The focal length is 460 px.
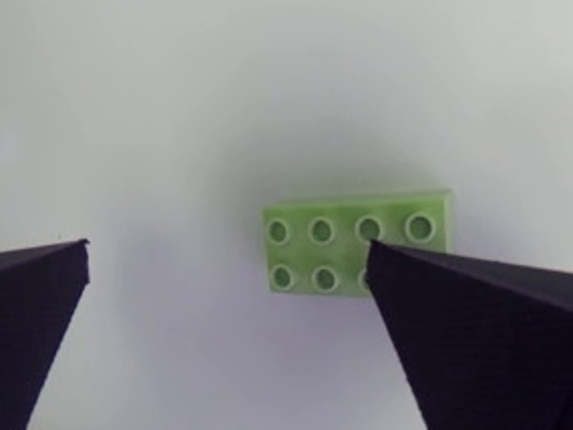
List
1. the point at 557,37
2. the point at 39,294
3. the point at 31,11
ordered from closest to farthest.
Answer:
the point at 39,294, the point at 557,37, the point at 31,11

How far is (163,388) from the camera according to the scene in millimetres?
228

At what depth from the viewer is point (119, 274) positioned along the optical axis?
9.03 inches

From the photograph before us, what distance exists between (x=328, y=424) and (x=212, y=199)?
0.110m

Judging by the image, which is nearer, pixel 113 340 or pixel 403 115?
pixel 403 115

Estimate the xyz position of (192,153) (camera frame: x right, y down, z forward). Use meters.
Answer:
(-0.040, -0.026, 0.192)

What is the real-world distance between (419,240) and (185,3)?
138 mm

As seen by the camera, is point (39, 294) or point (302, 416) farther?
point (302, 416)

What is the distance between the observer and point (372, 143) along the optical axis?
155 millimetres

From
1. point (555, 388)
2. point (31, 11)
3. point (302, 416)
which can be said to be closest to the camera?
point (555, 388)

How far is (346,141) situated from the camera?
0.522ft

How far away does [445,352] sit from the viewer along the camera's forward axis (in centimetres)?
8.6

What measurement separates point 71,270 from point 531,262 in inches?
5.37

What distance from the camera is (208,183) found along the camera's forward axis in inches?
7.52

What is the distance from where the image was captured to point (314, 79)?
6.31 inches

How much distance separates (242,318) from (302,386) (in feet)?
0.130

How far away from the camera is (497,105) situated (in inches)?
5.21

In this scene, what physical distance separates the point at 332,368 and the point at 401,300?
82mm

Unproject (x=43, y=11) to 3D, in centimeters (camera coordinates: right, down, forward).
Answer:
(-15.0, -12.2, 23.3)

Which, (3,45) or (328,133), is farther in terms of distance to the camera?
(3,45)

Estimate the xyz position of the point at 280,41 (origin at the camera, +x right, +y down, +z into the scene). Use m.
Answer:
(-0.002, -0.065, 0.164)

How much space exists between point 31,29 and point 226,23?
0.159 meters

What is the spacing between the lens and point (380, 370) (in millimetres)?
168
